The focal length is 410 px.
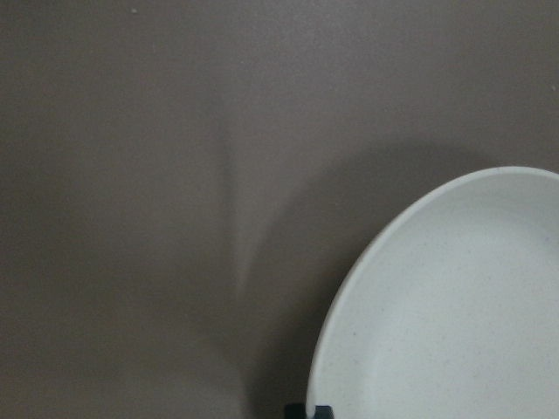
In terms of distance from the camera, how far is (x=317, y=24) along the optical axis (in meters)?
0.195

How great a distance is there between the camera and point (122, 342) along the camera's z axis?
167 mm

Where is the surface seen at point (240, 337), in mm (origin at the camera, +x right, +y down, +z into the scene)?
(-17, 56, 180)

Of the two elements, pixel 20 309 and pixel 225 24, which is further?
pixel 225 24

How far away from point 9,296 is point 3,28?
105 mm

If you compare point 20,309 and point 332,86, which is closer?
point 20,309

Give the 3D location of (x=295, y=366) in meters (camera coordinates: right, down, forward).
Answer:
(0.007, 0.071, 0.186)

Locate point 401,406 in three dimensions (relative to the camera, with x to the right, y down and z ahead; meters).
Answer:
(0.056, 0.089, 0.186)

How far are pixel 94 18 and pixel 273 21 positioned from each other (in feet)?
0.254

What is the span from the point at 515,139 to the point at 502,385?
13.1cm

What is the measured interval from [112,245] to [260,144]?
7.7 centimetres

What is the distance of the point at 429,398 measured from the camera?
0.191m

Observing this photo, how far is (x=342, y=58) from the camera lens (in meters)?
0.198

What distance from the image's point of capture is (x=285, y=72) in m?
0.190

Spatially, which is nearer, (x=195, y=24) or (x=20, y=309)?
(x=20, y=309)

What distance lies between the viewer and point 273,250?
0.185 metres

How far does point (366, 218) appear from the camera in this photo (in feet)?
0.649

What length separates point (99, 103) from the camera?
6.59 inches

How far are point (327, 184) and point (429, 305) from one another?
0.247 ft

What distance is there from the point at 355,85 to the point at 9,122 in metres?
0.151

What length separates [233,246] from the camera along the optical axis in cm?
18.0
